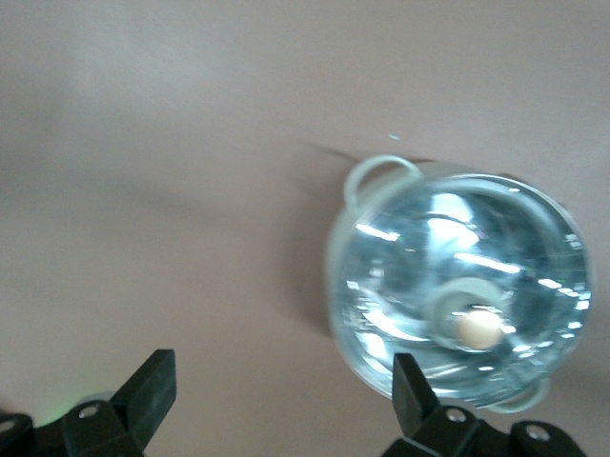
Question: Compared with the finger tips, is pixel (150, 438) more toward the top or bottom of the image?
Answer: bottom

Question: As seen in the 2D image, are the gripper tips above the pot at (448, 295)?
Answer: no

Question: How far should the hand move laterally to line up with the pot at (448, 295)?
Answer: 5.0 inches to the right

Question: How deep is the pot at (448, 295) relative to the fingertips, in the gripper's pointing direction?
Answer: 5.7 inches

